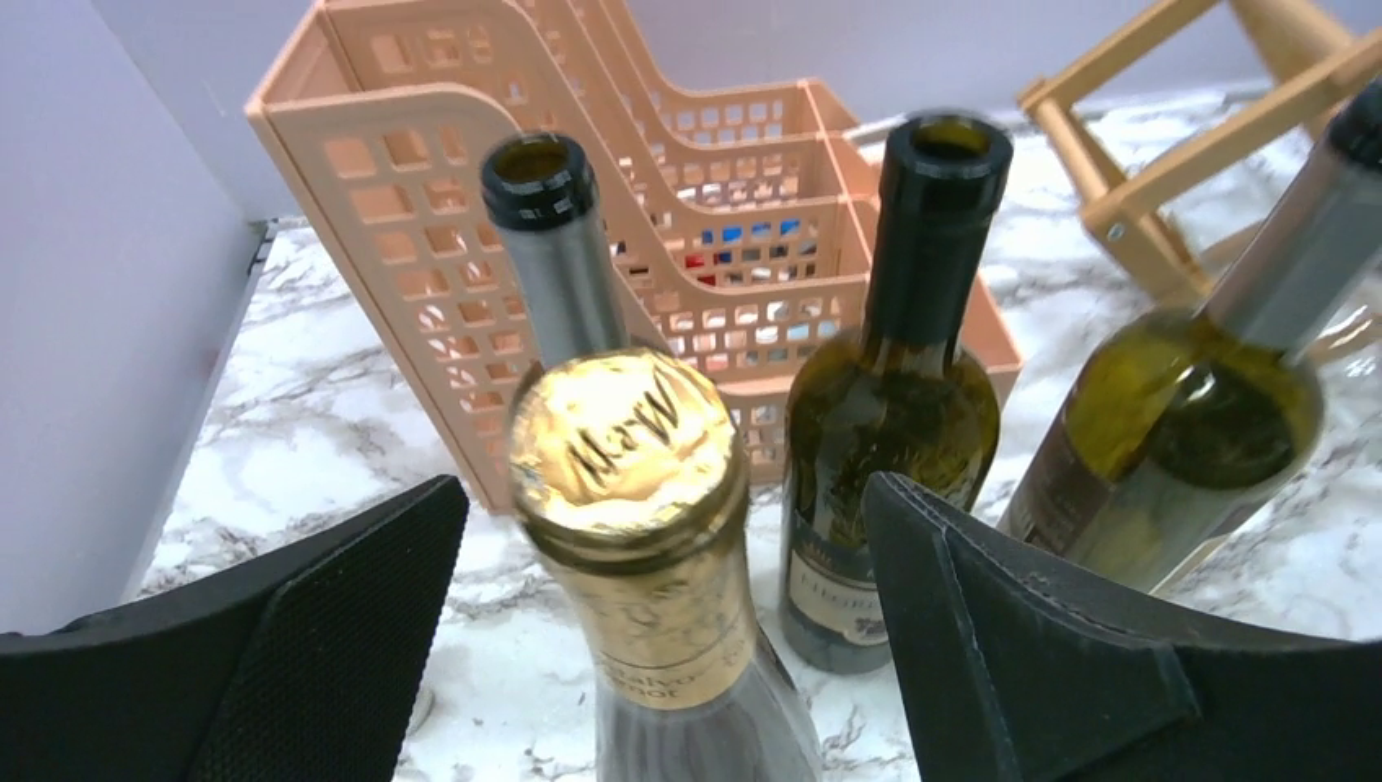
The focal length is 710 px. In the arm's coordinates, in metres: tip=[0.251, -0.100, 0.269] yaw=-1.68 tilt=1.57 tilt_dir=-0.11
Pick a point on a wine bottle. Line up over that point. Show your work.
Wine bottle: pixel (890, 398)
Where the gripper would land: (713, 775)
Error right in the image ≈ 0.065 m
Error up in the image ≈ 0.058 m
Image right, in the arm's axes = (cos(yaw), sin(yaw)) = (cos(-1.68), sin(-1.68)) = (-0.109, -0.994)
Image up, in the arm's axes = (-sin(yaw), cos(yaw)) = (0.994, -0.109)
Move = error right × image right + error up × image up = 0.065 × (-0.109, -0.994) + 0.058 × (0.994, -0.109) = (0.051, -0.071) m
New position = tip + move = (0.251, -0.100) + (0.051, -0.071) = (0.302, -0.171) m
Distance to move = √(0.051² + (-0.071)²) = 0.087 m
Already lined up (within 0.02 m)? 0.087 ≥ 0.02, so no
